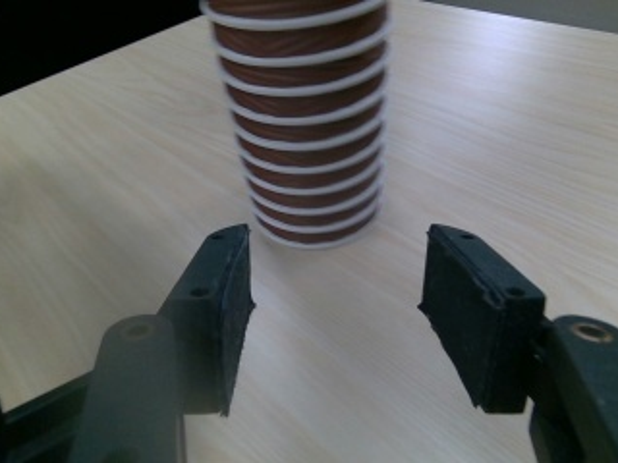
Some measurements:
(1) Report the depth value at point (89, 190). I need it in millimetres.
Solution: About 318 mm.
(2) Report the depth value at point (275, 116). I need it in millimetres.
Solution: About 195 mm.
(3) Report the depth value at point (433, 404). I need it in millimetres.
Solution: About 185 mm.
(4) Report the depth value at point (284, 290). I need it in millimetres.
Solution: About 235 mm.
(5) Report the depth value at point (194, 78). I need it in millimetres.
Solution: About 440 mm.
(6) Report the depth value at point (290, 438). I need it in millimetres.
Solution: About 180 mm.
